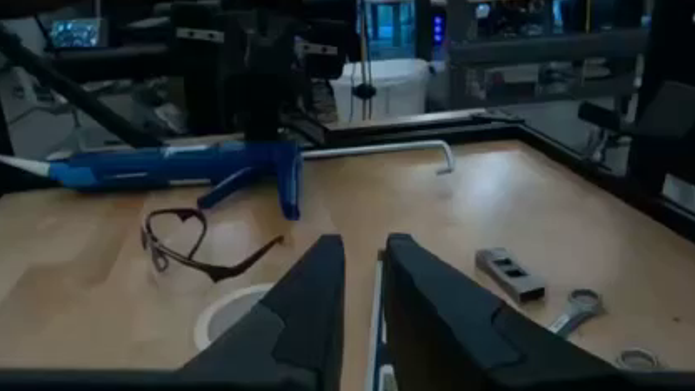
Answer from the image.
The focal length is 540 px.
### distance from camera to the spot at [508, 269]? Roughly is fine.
18 in

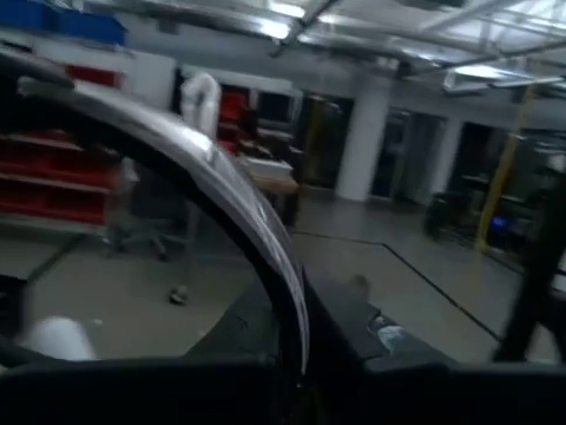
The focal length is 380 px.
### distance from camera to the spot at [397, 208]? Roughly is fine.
255 in

